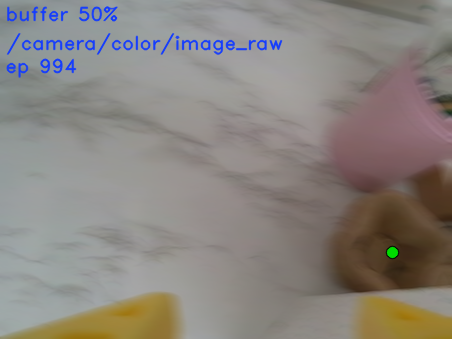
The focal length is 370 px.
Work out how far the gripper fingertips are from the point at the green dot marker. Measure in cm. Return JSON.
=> {"estimate_cm": 32.0}
